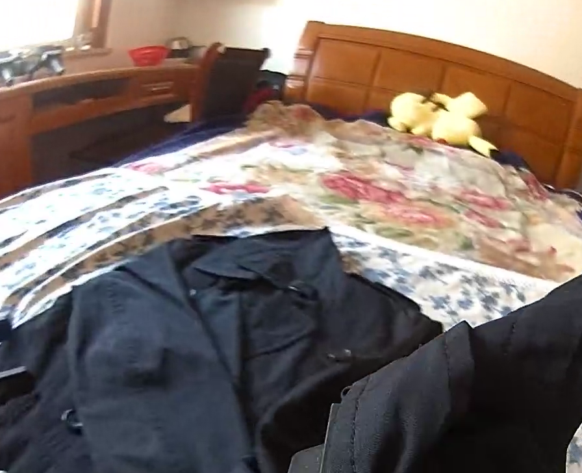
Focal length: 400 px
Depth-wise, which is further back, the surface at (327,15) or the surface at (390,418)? the surface at (327,15)
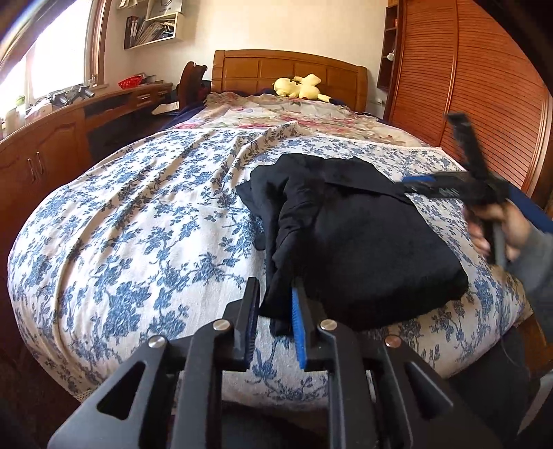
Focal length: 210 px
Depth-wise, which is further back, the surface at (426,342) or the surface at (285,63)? the surface at (285,63)
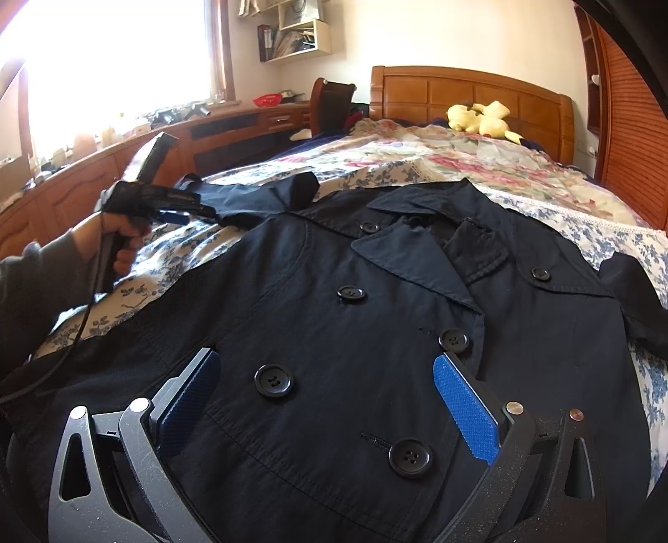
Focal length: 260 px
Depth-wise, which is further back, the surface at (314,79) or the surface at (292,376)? the surface at (314,79)
